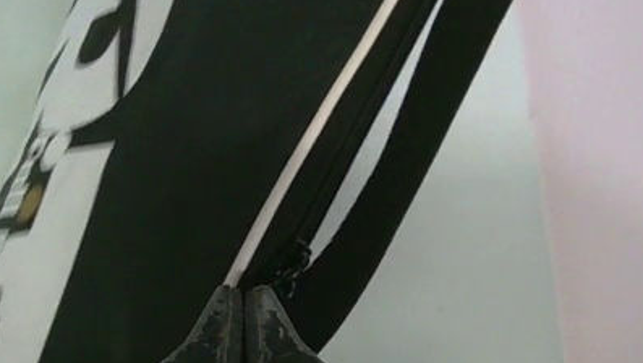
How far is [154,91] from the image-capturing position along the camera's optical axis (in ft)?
0.637

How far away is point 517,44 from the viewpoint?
785 mm

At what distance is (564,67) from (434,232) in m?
0.307

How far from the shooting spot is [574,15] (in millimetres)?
768

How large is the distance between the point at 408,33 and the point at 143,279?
0.082m

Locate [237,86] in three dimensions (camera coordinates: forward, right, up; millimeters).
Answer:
(171, -21, 23)

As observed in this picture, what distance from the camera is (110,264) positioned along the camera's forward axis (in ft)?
0.562

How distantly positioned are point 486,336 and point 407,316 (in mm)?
131

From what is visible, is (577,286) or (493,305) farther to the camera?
(577,286)

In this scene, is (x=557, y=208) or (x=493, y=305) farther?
(x=557, y=208)

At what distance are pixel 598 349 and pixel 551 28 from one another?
0.342 m

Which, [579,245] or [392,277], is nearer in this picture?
[392,277]

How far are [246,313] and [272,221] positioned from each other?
28mm

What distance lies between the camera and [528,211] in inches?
28.97

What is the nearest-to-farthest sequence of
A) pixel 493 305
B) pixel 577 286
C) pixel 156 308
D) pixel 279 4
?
pixel 156 308 → pixel 279 4 → pixel 493 305 → pixel 577 286

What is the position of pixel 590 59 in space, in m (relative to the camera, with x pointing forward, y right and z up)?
(0.759, 0.274, 0.125)

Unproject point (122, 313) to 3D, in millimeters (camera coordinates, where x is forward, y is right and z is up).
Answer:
(161, -48, -31)

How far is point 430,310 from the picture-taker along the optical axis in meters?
0.544

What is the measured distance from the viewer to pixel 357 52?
0.150 m

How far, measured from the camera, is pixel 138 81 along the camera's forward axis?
202 millimetres

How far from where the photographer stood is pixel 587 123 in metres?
0.760

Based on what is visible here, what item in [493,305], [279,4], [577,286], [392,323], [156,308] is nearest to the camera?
[156,308]

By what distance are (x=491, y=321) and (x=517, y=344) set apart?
0.059 metres
